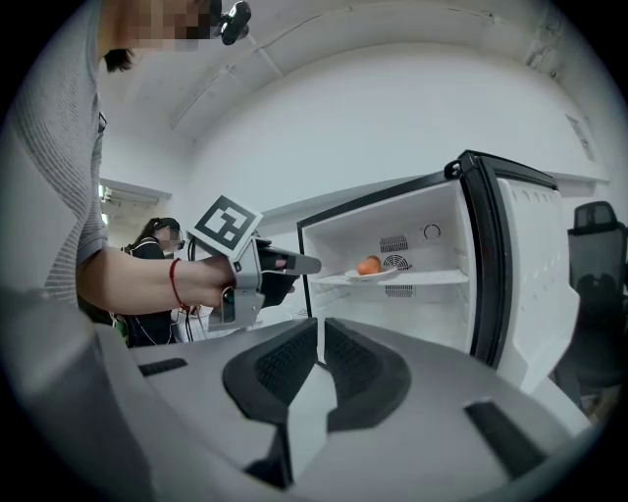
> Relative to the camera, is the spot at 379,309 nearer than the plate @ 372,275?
No
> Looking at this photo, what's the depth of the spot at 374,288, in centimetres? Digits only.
49.0
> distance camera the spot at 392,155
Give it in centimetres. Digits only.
71.0
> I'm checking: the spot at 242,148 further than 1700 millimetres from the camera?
No
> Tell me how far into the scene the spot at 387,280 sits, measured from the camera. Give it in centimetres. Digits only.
27.3
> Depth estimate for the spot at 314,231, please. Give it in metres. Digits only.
0.434
